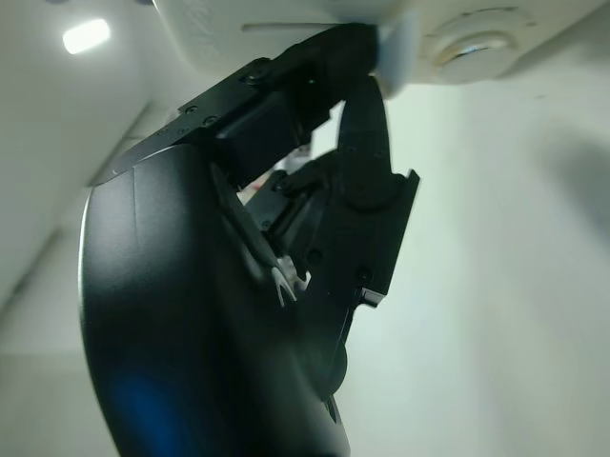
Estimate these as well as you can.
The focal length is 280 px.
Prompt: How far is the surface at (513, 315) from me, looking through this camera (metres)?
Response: 0.105 metres

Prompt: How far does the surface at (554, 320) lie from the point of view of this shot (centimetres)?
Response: 9.1 centimetres

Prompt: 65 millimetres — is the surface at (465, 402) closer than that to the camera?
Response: no

